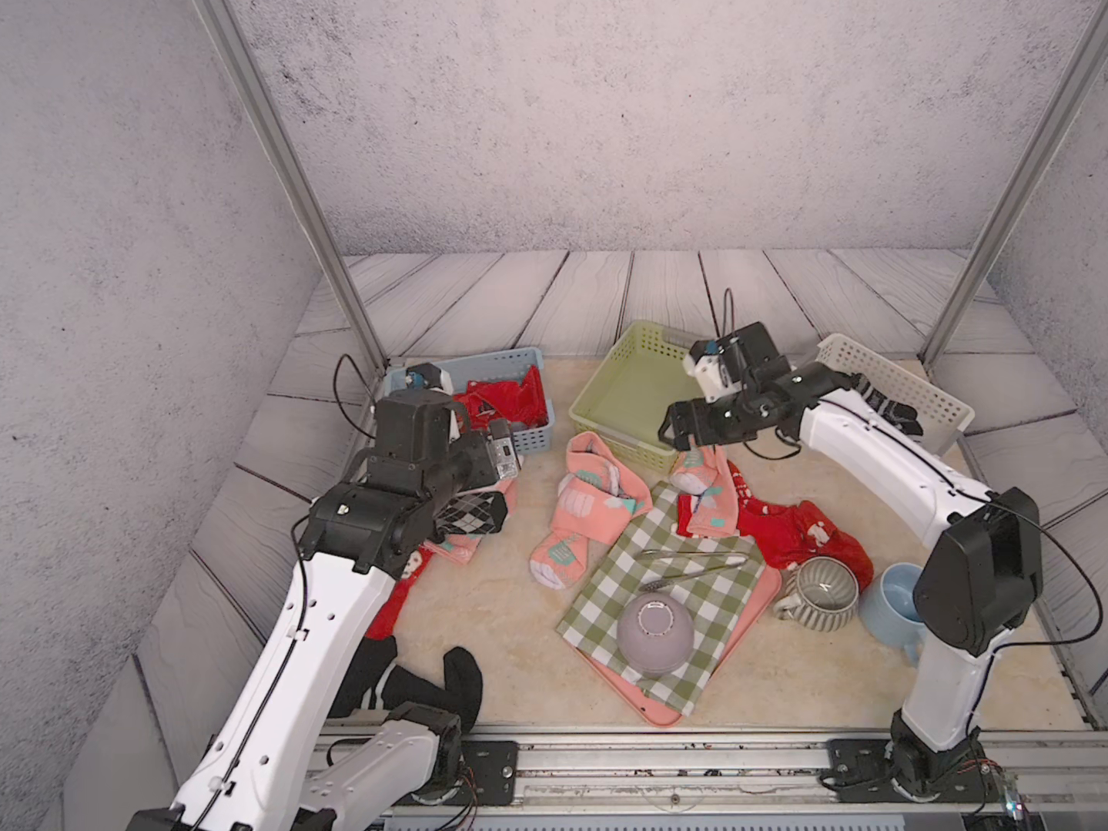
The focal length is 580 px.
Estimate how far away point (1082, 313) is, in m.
0.862
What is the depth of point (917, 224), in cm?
104.0
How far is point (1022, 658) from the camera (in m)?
0.845
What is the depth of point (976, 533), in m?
0.473
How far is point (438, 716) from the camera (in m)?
0.673
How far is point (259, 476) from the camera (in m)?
0.869
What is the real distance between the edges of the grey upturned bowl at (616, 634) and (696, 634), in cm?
11.5
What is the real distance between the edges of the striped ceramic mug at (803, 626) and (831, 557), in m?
0.118
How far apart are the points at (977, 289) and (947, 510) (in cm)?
79.2
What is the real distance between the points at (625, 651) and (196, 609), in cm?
55.9
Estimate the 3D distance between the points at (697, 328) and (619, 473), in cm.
39.8
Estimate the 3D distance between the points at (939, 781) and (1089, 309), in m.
0.679
